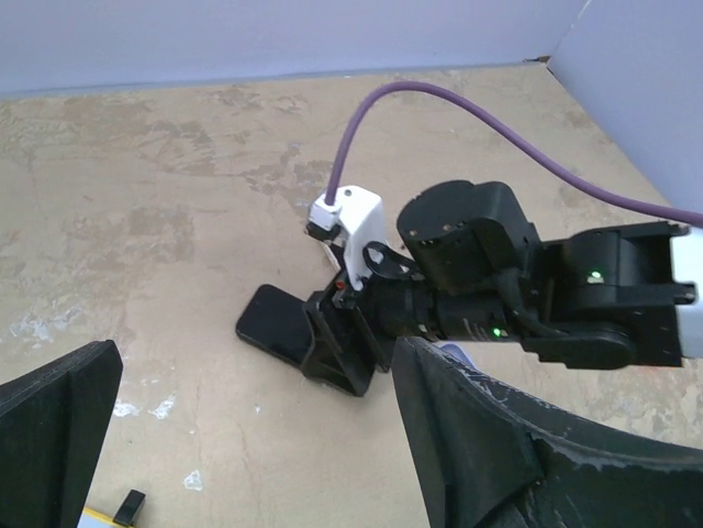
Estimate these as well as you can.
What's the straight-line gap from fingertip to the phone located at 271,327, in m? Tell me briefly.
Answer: The gap from the gripper tips to the phone located at 271,327 is around 0.336 m.
